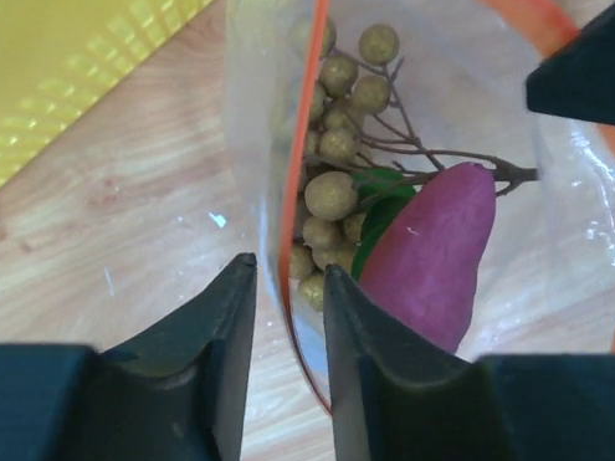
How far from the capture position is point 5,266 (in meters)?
0.35

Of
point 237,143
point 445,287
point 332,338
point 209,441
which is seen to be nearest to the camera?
point 209,441

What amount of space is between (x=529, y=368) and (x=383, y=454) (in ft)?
0.11

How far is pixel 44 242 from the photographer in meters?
0.35

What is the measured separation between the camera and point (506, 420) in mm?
33

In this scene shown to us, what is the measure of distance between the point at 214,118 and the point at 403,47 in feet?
0.48

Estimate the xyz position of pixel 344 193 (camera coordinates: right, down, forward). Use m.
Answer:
(0.019, -0.020, 0.254)

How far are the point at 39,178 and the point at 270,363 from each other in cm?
21.9

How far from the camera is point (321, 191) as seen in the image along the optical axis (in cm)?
25.6

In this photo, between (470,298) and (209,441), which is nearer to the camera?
(209,441)

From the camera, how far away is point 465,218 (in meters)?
0.18

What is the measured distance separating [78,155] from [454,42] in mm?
286

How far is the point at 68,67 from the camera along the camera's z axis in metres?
0.24

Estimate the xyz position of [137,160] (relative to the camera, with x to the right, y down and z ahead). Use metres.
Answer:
(-0.124, -0.051, 0.348)

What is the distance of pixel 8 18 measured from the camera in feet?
0.54

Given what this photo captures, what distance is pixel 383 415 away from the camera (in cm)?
5.3

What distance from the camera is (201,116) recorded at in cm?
34.7

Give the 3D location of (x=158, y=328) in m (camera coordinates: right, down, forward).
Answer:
(-0.028, 0.018, 0.090)

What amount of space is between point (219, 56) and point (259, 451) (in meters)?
0.30

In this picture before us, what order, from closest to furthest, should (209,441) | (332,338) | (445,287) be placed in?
(209,441) < (332,338) < (445,287)

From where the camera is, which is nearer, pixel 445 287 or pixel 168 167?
pixel 445 287

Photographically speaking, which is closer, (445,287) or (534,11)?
(534,11)

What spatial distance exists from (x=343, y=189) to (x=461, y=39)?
18.0 centimetres
